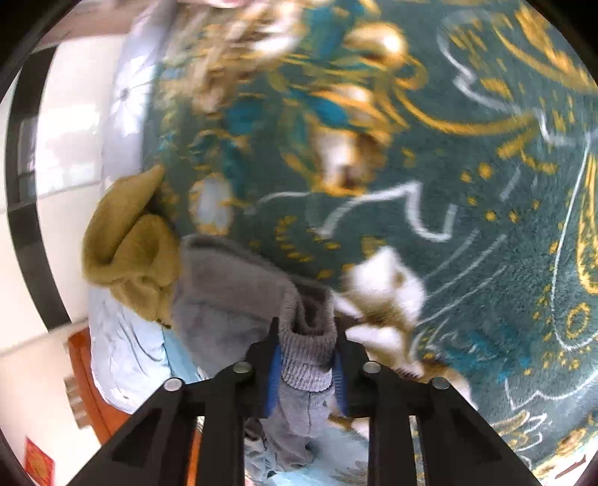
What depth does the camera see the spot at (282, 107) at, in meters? 0.111
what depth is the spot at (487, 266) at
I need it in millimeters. 72
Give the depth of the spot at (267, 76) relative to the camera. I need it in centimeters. 11.1
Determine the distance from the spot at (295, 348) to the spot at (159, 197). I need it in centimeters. 26.5
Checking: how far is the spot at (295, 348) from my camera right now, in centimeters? 9.7
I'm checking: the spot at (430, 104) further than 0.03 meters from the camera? yes
